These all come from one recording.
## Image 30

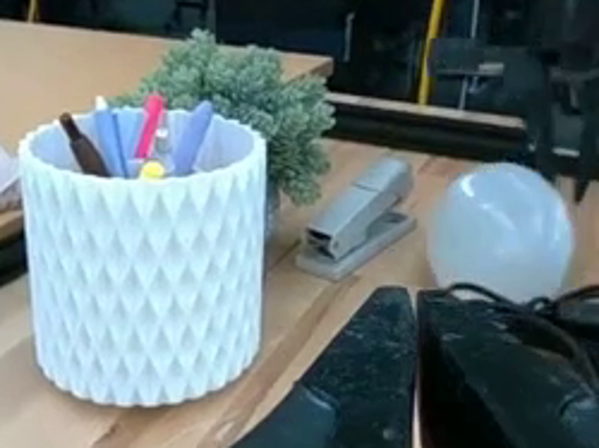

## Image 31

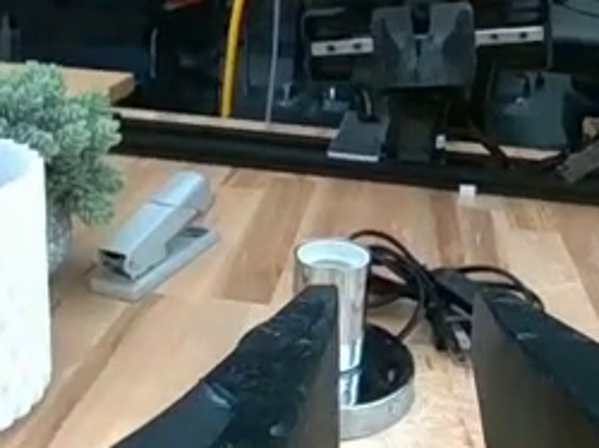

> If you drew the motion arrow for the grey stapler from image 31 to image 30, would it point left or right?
right
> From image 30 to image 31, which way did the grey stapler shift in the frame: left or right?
left
